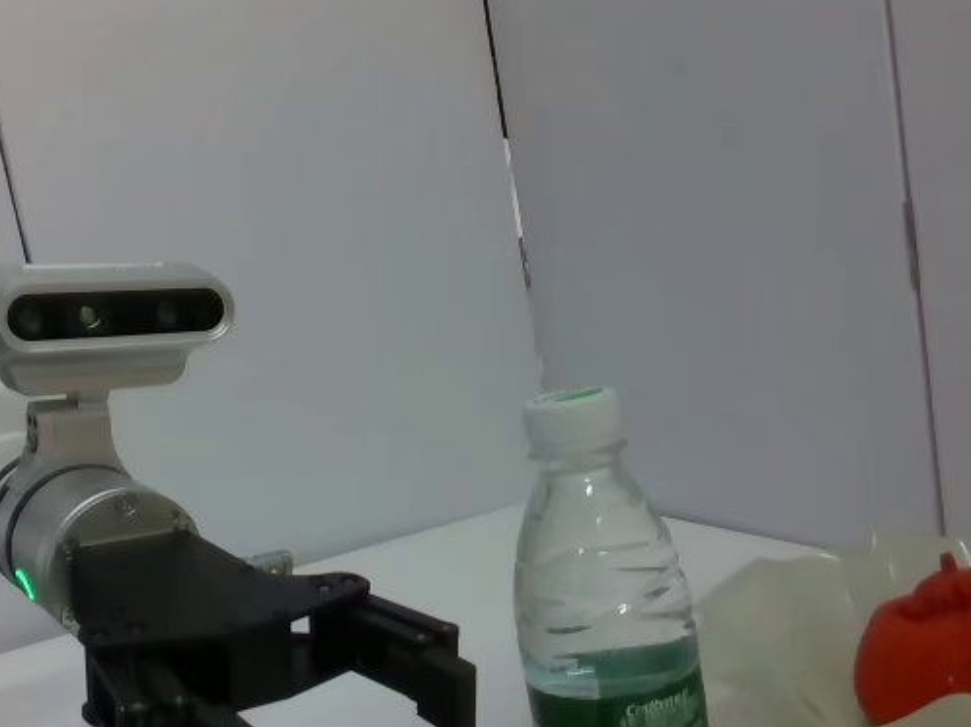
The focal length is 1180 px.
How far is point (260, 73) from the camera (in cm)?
90.2
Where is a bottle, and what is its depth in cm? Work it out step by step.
Pixel: (605, 611)
Edges: (522, 668), (696, 641)
Span in pixels = √((696 - 522)² + (668 - 641)²) = 176 px
True span ≈ 5.8 cm
Distance = focal length · true span / span in pixels = 1180 · 5.8 / 176 = 38.9 cm
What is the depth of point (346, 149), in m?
0.934
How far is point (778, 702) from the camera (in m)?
0.466
